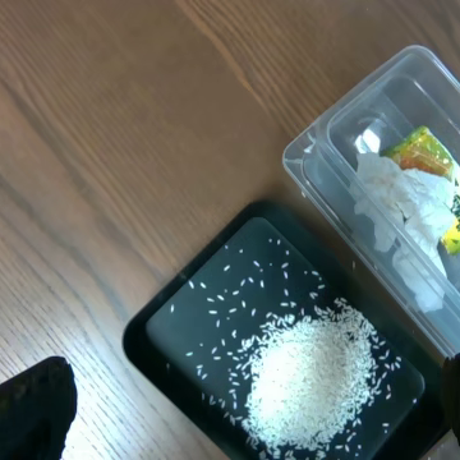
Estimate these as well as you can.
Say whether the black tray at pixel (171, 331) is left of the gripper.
yes

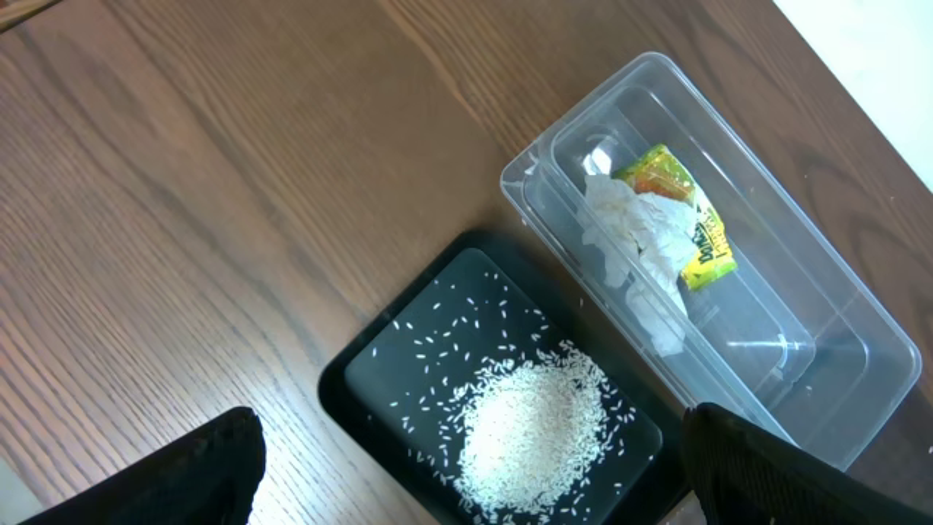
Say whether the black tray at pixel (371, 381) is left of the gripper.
yes

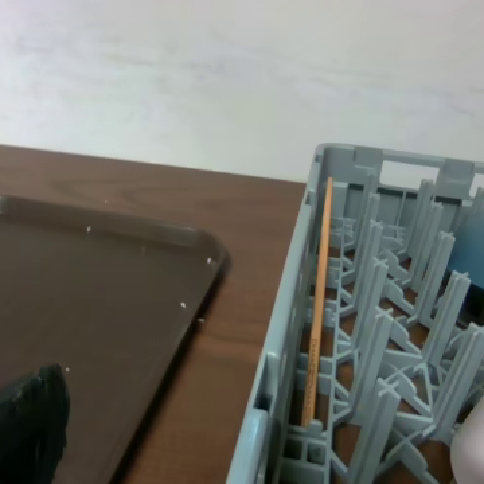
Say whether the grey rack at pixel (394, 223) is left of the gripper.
no

